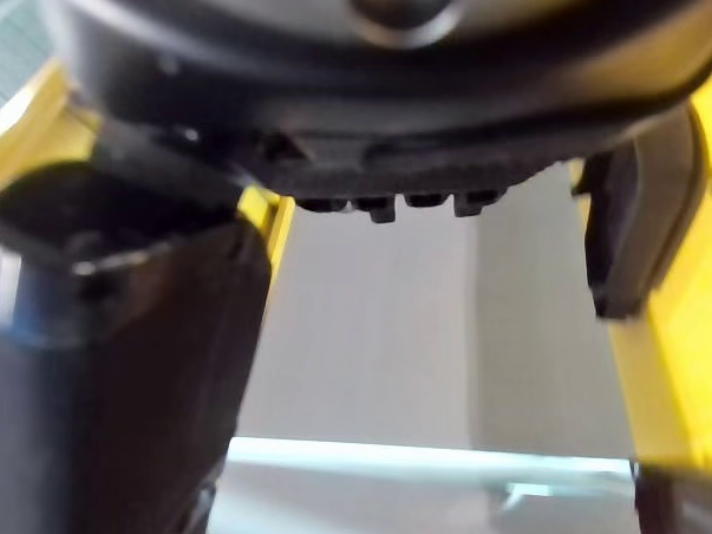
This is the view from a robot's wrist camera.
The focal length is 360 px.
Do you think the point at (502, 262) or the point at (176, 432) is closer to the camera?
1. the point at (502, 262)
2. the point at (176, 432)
2
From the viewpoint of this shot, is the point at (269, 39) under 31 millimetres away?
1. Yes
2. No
2
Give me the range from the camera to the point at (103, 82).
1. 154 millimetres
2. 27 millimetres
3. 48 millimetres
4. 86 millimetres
3
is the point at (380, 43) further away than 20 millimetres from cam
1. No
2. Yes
2
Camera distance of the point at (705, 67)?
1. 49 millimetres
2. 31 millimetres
1
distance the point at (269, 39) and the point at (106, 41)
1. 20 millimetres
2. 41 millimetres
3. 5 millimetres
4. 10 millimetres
1
